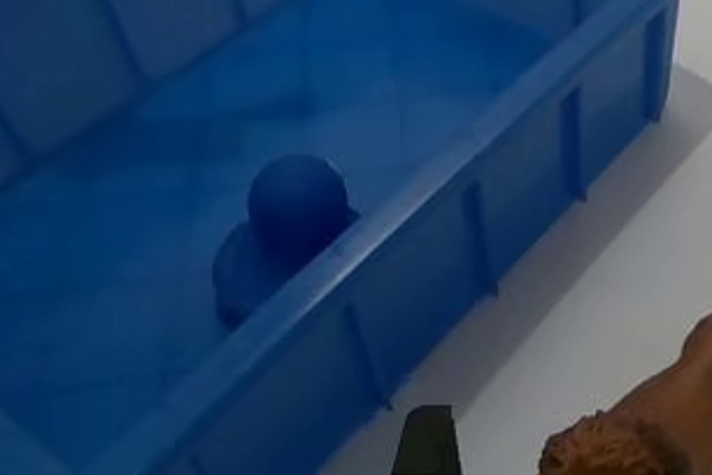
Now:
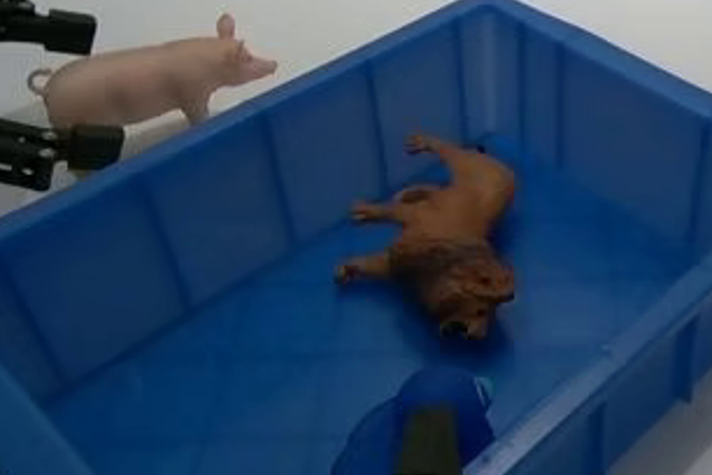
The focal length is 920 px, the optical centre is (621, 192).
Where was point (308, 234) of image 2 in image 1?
[157, 71]
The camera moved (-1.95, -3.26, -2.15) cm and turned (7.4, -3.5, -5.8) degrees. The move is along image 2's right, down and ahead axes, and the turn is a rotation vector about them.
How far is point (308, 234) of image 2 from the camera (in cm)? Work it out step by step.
In image 1: (157, 71)
Lens distortion: small
Corrected for the turn = (157, 71) rotated by (-7.4, 3.5, 5.8) degrees = (238, 150)
Disparity in y = 150 - 234 = -84 px
Pixels from centre = 150 - 192 = -42 px
Depth = (focal length * move down - pixels from centre * move ahead) / disparity = (920 * (-3.26) - (-42) * (-2.15)) / (-84) = (-2999.2 - 90.3) / (-84) = -3089.5 / (-84) = 36.8 cm
